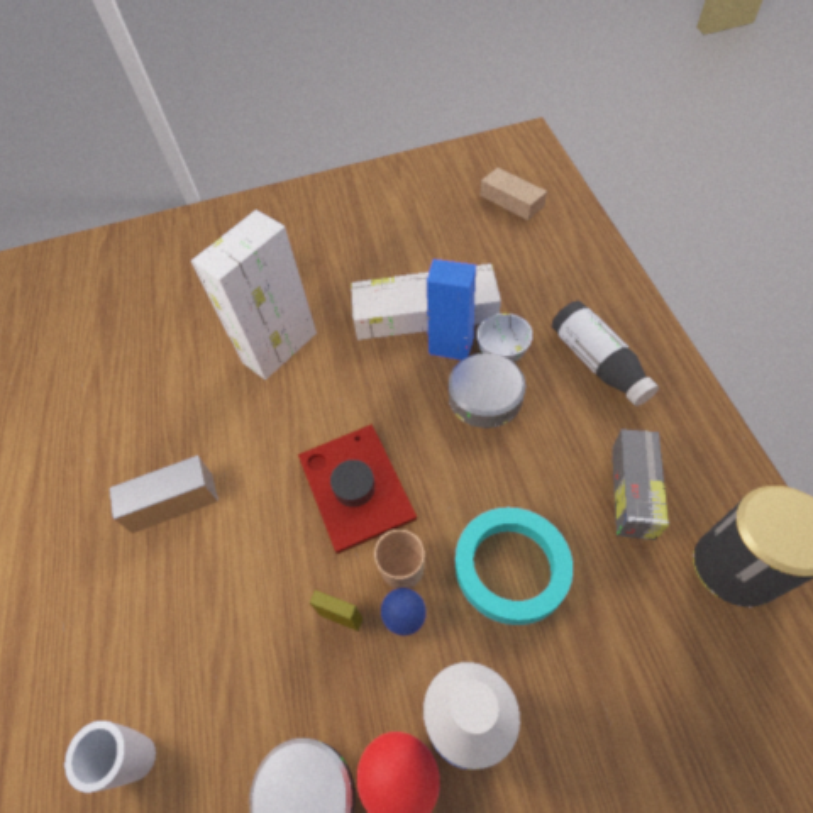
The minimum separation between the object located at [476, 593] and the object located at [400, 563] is 3 cm.
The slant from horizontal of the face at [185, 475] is 0°.
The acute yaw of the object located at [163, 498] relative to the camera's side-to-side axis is 22°.
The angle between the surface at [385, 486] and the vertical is 89°.
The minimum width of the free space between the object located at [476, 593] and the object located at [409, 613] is 4 cm.
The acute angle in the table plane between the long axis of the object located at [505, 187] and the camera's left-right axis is 44°.
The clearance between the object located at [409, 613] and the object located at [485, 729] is 5 cm.
